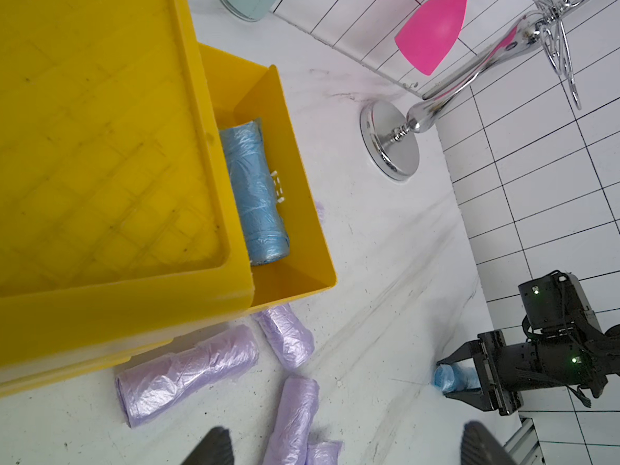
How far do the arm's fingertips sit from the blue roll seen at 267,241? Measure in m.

0.198

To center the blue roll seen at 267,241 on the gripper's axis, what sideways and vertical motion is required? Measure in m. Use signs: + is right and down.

[-0.057, 0.041]

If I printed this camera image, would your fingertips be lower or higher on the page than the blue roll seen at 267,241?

lower

